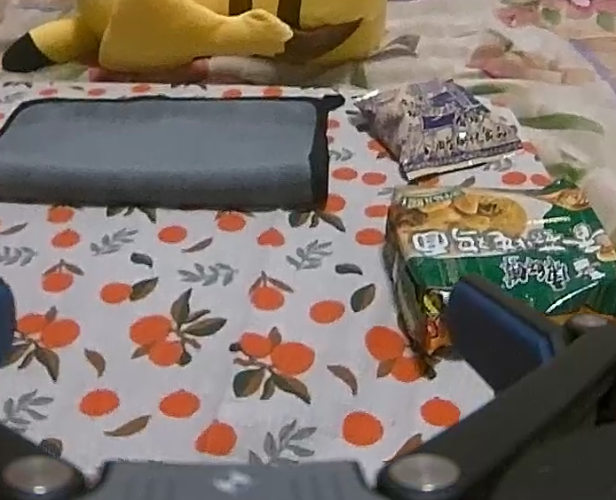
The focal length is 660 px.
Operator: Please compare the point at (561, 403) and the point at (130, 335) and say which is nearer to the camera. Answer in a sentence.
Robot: Checking the point at (561, 403) against the point at (130, 335), the one with less depth is the point at (561, 403).
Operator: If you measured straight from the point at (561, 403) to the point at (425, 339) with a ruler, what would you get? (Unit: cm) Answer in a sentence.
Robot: A string stretched from the point at (561, 403) to the point at (425, 339) would measure 28.0 cm.
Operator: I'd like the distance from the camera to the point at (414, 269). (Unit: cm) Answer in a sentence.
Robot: Along the camera's viewing axis, the point at (414, 269) is 36.9 cm out.
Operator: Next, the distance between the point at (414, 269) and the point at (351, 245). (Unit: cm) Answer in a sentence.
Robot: The point at (351, 245) lies at a distance from the point at (414, 269) of about 8.3 cm.
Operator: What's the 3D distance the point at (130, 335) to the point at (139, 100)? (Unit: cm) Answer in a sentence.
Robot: The segment joining the point at (130, 335) and the point at (139, 100) has a length of 32.3 cm.
